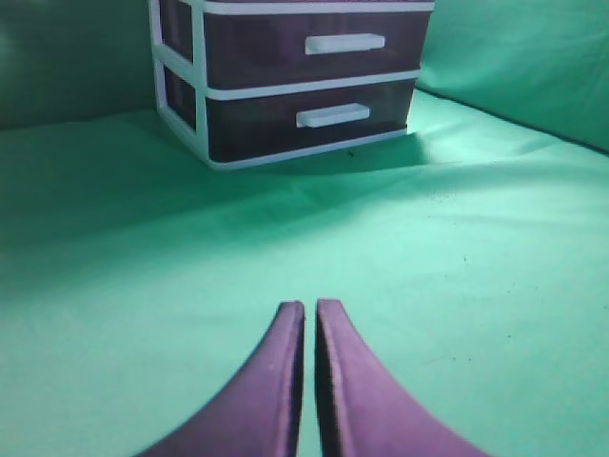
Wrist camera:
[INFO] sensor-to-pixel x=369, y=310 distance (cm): 39.0
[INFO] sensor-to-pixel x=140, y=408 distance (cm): 29.9
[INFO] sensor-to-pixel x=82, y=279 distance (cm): 39.2
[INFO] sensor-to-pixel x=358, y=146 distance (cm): 68.0
